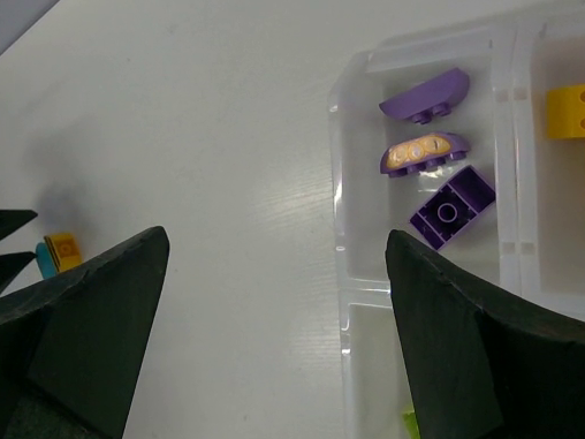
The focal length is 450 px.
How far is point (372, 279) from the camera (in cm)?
31.2
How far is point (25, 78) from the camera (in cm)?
70.2
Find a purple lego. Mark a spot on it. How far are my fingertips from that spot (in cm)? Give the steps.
Where the fingertips would meet: pixel (275, 238), depth ≈ 14.9 cm
Purple lego: pixel (428, 100), depth ≈ 32.6 cm
Ahead = object depth - fingertip depth = 32.6 - 14.9 = 17.7 cm
Right of the fingertips ≈ 10.5 cm
Down from the fingertips ≈ -7.7 cm
Distance = sqrt(ahead^2 + right^2 + down^2) = sqrt(17.7^2 + 10.5^2 + (-7.7)^2) = 22.0 cm
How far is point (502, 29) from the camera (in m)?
0.29
